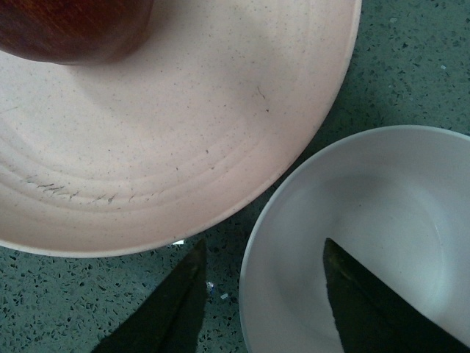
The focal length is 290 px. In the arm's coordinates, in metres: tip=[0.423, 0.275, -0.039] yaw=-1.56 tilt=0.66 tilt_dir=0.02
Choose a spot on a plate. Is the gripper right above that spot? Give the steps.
Plate: pixel (136, 152)
Spot straight below the gripper: (256, 243)
Gap right in the image ≈ -0.058 m
Gap up in the image ≈ 0.042 m
Image right, in the arm's axes = (cos(yaw), sin(yaw)) = (cos(-1.56), sin(-1.56)) = (0.011, -1.000)
Image up, in the arm's axes = (-sin(yaw), cos(yaw)) = (1.000, 0.011)
Move = gap right · image right + gap up · image up = -0.058 · (0.011, -1.000) + 0.042 · (1.000, 0.011) = (0.041, 0.058) m
Target = tip + move = (0.423, 0.275) + (0.041, 0.058) = (0.464, 0.333) m
Length of the move = √(0.041² + 0.058²) = 0.071 m
Lined up (within 0.02 m)? 0.071 ≥ 0.02, so no
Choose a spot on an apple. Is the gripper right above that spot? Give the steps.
Apple: pixel (70, 32)
Spot straight below the gripper: (256, 243)
Gap right in the image ≈ -0.061 m
Gap up in the image ≈ 0.067 m
Image right, in the arm's axes = (cos(yaw), sin(yaw)) = (cos(-1.56), sin(-1.56)) = (0.011, -1.000)
Image up, in the arm's axes = (-sin(yaw), cos(yaw)) = (1.000, 0.011)
Move = gap right · image right + gap up · image up = -0.061 · (0.011, -1.000) + 0.067 · (1.000, 0.011) = (0.066, 0.062) m
Target = tip + move = (0.423, 0.275) + (0.066, 0.062) = (0.489, 0.337) m
Length of the move = √(0.066² + 0.062²) = 0.091 m
Lined up (within 0.02 m)? 0.091 ≥ 0.02, so no
